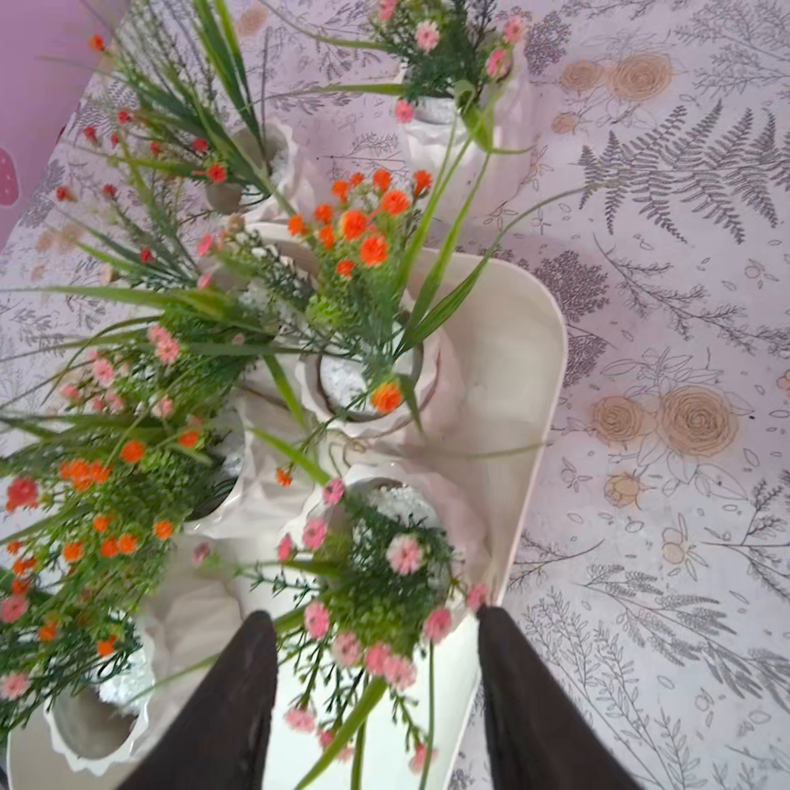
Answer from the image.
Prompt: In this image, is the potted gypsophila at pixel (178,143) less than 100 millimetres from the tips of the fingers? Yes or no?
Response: No.

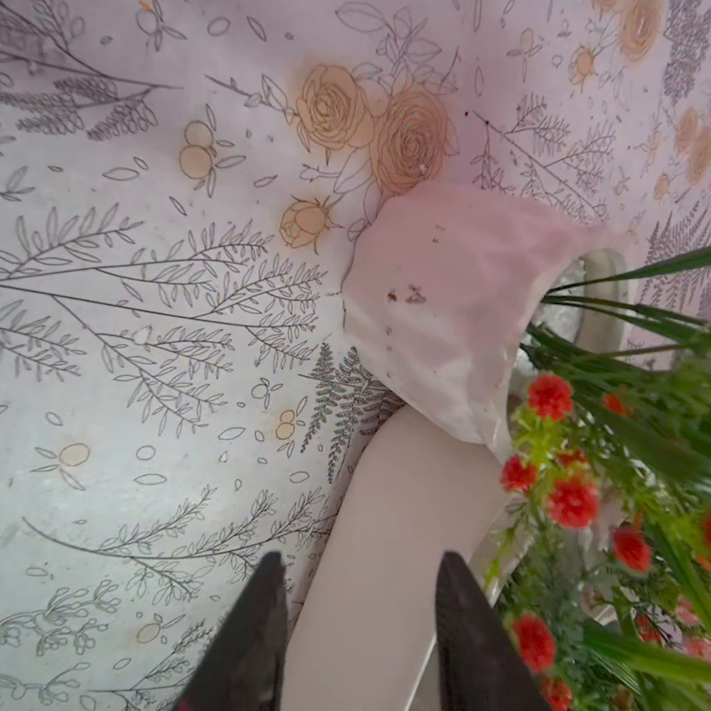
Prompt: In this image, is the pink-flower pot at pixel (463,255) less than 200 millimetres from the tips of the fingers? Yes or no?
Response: Yes.

